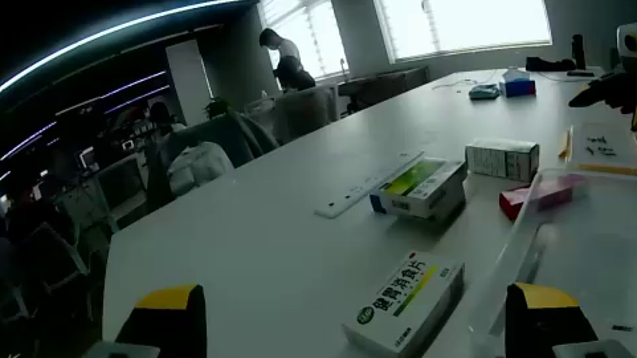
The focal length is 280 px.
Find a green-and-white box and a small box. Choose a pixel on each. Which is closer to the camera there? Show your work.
Green-and-white box: pixel (425, 190), depth ≈ 34.8 cm
Small box: pixel (396, 318), depth ≈ 20.9 cm
Depths: 20.9 < 34.8
Answer: small box
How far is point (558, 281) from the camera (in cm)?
21.1
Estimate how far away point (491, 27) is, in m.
2.194
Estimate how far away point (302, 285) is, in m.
0.319
